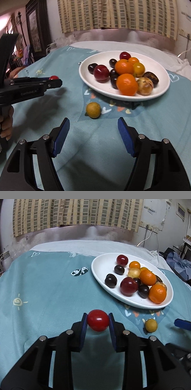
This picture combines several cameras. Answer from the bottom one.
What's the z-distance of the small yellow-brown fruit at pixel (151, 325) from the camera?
Its depth is about 135 mm.
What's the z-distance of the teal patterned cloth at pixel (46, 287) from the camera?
Its depth is about 198 mm.
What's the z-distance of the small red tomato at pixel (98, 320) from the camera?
Its depth is about 108 mm.
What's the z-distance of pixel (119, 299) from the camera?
Its depth is about 165 mm.
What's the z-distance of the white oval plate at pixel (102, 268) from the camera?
Its depth is about 258 mm.
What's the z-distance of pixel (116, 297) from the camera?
Its depth is about 166 mm.
